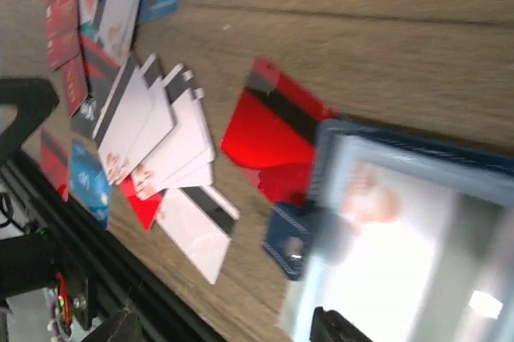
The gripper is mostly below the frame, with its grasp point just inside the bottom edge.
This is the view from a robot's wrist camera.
With respect to the fingers, the red card located at (269, 136) is located on the right.
The gripper's remaining advance to be level with the red card located at (269, 136) is 106 millimeters.
The gripper, to aim squarely at the red card located at (269, 136), must move in the image up.
